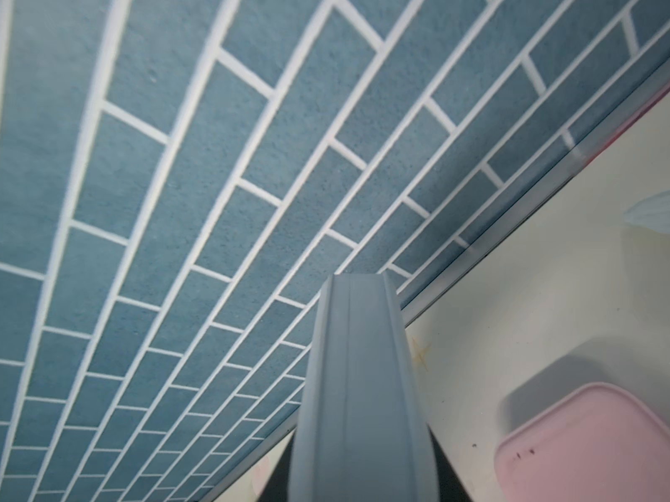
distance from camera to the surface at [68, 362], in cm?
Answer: 31.3 centimeters
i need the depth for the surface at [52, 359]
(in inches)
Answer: 12.1 inches
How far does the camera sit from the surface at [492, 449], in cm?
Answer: 19.5 centimeters
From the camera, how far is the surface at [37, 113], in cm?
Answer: 18.4 centimeters
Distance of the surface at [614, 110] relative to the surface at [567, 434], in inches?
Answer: 9.5 inches
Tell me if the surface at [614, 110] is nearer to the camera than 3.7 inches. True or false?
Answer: False
